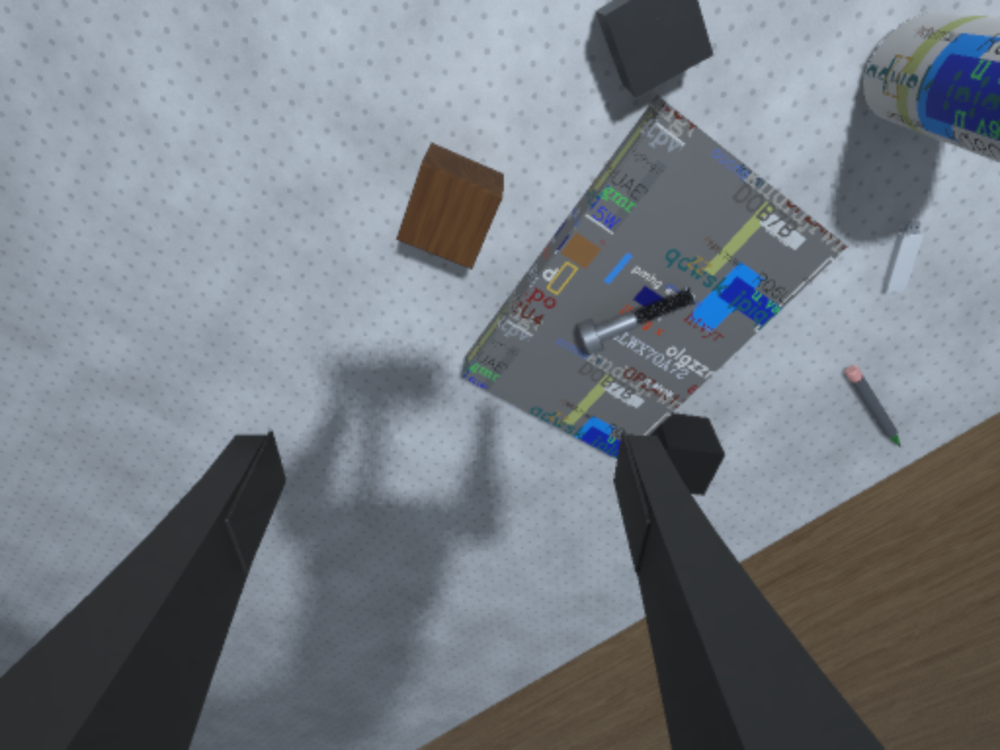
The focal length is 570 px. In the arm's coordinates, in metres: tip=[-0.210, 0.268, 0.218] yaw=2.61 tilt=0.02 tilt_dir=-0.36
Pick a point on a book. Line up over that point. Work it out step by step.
Book: pixel (637, 258)
Where the gripper would land: (486, 162)
Gap right in the picture: about 0.095 m
Gap up in the picture: about -0.050 m
Picture right, in the arm's axes = (cos(yaw), sin(yaw)) = (cos(2.61), sin(2.61)) = (-0.862, 0.507)
Picture up, in the arm's axes = (-sin(yaw), cos(yaw)) = (-0.507, -0.862)
Move = gap right * picture right + gap up * picture up = 0.095 * (-0.862, 0.507) + (-0.050) * (-0.507, -0.862) = (-0.057, 0.091) m
Goal = tip + move = (-0.210, 0.268) + (-0.057, 0.091) = (-0.267, 0.359) m
Distance to move = sqrt((-0.057)^2 + 0.091^2) = 0.107 m
Lined up already (within 0.02 m)? 0.107 >= 0.02, so no
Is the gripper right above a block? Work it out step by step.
Block: pixel (452, 206)
Where the gripper would land: (486, 162)
Gap right in the picture: about -0.018 m
Gap up in the picture: about -0.012 m
Picture right, in the arm's axes = (cos(yaw), sin(yaw)) = (cos(2.61), sin(2.61)) = (-0.862, 0.507)
Picture up, in the arm's axes = (-sin(yaw), cos(yaw)) = (-0.507, -0.862)
Move = gap right * picture right + gap up * picture up = -0.018 * (-0.862, 0.507) + (-0.012) * (-0.507, -0.862) = (0.022, 0.001) m
Goal = tip + move = (-0.210, 0.268) + (0.022, 0.001) = (-0.188, 0.269) m
Distance to move = sqrt(0.022^2 + 0.001^2) = 0.022 m
Lined up (within 0.02 m)? 0.022 >= 0.02, so no
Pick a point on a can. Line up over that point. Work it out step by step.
Can: pixel (940, 79)
Where the gripper would land: (486, 162)
Gap right in the picture: about 0.210 m
Gap up in the picture: about 0.057 m
Picture right, in the arm's axes = (cos(yaw), sin(yaw)) = (cos(2.61), sin(2.61)) = (-0.862, 0.507)
Picture up, in the arm's axes = (-sin(yaw), cos(yaw)) = (-0.507, -0.862)
Move = gap right * picture right + gap up * picture up = 0.210 * (-0.862, 0.507) + 0.057 * (-0.507, -0.862) = (-0.210, 0.057) m
Goal = tip + move = (-0.210, 0.268) + (-0.210, 0.057) = (-0.420, 0.325) m
Distance to move = sqrt((-0.210)^2 + 0.057^2) = 0.218 m
Lined up already (within 0.02 m)? 0.218 >= 0.02, so no
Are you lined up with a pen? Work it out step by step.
Pen: pixel (872, 403)
Where the gripper would land: (486, 162)
Gap right in the picture: about 0.296 m
Gap up in the picture: about -0.173 m
Picture right, in the arm's axes = (cos(yaw), sin(yaw)) = (cos(2.61), sin(2.61)) = (-0.862, 0.507)
Picture up, in the arm's axes = (-sin(yaw), cos(yaw)) = (-0.507, -0.862)
Move = gap right * picture right + gap up * picture up = 0.296 * (-0.862, 0.507) + (-0.173) * (-0.507, -0.862) = (-0.167, 0.299) m
Goal = tip + move = (-0.210, 0.268) + (-0.167, 0.299) = (-0.377, 0.567) m
Distance to move = sqrt((-0.167)^2 + 0.299^2) = 0.342 m
Lined up (within 0.02 m)? 0.342 >= 0.02, so no
